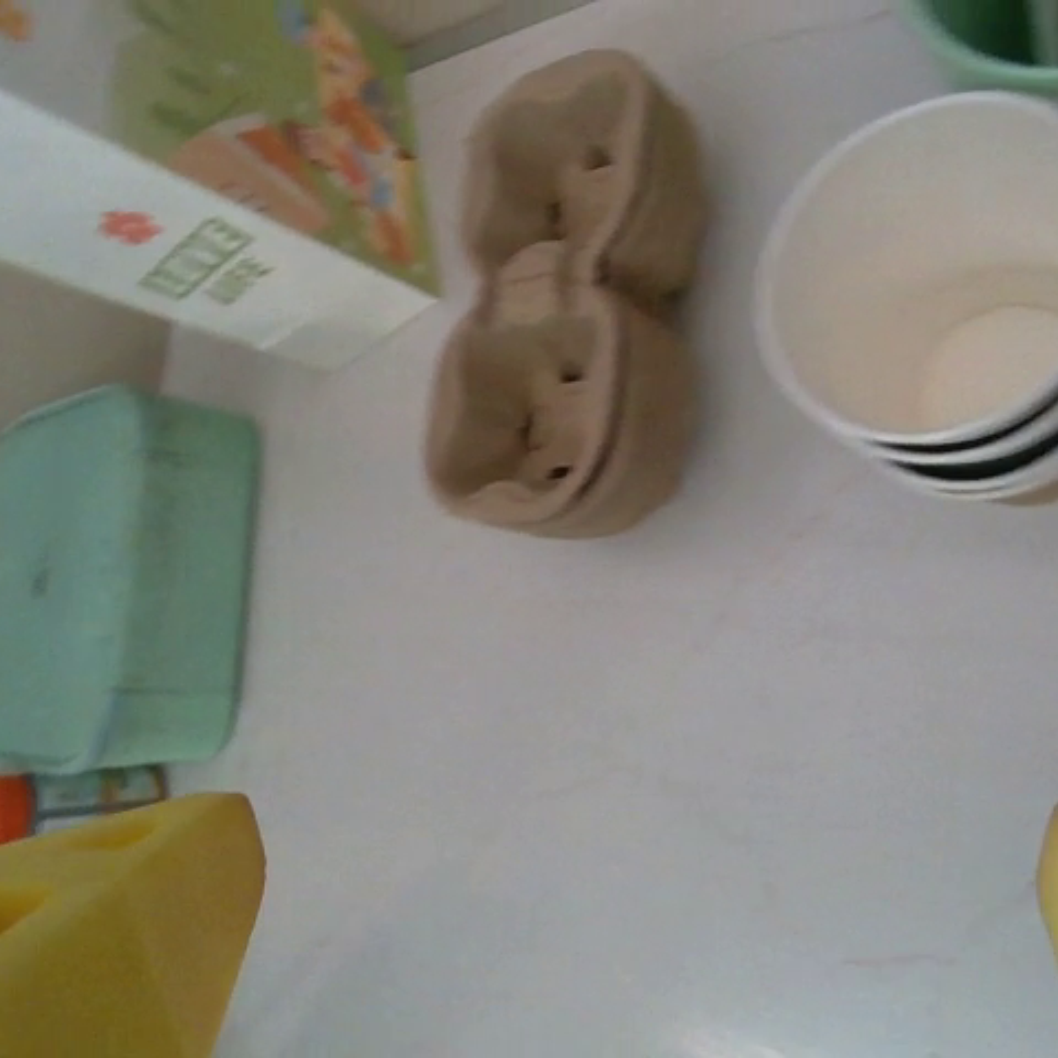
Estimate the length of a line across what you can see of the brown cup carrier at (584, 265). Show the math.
Real span: about 21.3 cm
Edge pixels: (545, 533), (615, 54)
Span in pixels = sqrt((615 - 545)^2 + (533 - 54)^2) = 484 px
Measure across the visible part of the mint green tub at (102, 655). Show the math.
Real span: about 24.5 cm
Edge pixels: (90, 768), (126, 388)
Span in pixels = sqrt((126 - 90)^2 + (768 - 388)^2) = 382 px
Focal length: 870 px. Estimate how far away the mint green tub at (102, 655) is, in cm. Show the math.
Depth = focal length * real span / span in pixels = 870 * 24.5 / 382 = 55.8 cm
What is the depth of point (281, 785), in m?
0.56
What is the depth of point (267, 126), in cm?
46.8
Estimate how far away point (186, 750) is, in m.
0.58
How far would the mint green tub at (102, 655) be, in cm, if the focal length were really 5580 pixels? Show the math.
Depth = focal length * real span / span in pixels = 5580 * 24.5 / 382 = 357.9 cm
